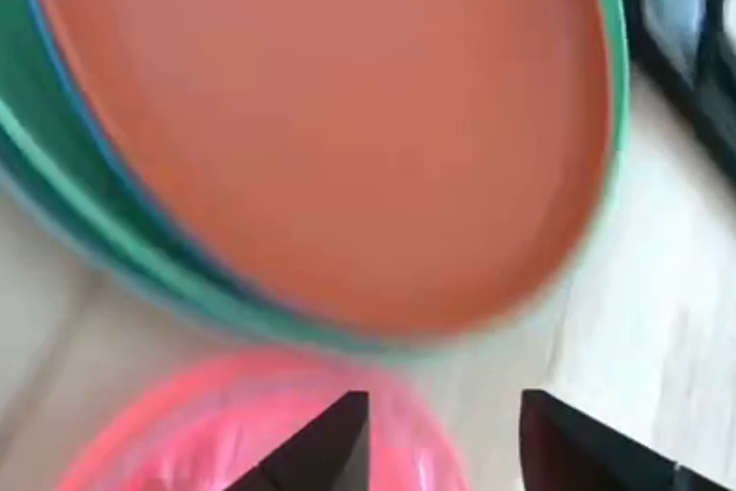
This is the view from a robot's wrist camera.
1. Specify the displacement of the fingertips to the pink plate seen at 199,460, resolved along the gripper's left-right, up-down and forward-back axes. (Unit: mm) Reply in plain English.
64 mm left, 46 mm down and 52 mm forward in the gripper frame.
